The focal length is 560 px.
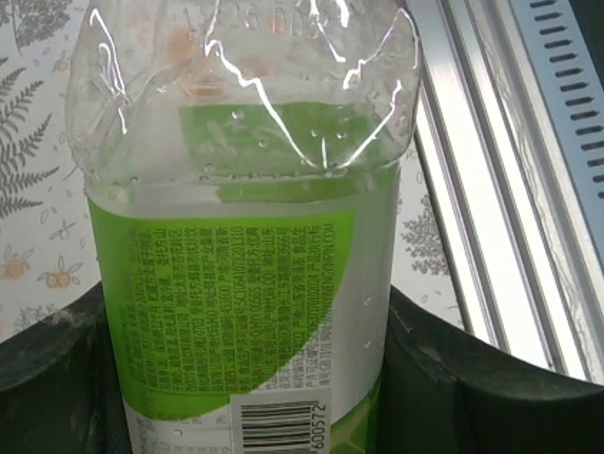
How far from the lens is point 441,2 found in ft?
1.369

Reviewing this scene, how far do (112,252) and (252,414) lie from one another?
37 mm

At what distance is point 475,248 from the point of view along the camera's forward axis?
376 mm

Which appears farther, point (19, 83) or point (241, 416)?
point (19, 83)

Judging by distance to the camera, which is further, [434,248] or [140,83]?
[434,248]

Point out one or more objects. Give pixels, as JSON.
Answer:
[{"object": "clear bottle", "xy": [245, 215]}]

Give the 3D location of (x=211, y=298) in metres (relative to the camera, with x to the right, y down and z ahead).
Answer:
(-0.014, 0.011, 0.087)

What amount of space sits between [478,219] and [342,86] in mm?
315

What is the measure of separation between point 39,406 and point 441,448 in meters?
0.053

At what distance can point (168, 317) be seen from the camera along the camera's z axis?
0.089 meters

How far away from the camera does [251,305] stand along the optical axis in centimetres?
8.8

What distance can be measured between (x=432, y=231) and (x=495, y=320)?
67 mm

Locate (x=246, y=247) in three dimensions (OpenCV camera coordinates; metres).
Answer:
(-0.008, 0.003, 0.084)

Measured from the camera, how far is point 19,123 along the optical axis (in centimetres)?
39.7

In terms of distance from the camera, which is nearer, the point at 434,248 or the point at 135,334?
the point at 135,334

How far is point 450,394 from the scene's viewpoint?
7.2 centimetres

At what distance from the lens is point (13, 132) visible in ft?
1.297

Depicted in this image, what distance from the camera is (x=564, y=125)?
0.393 m
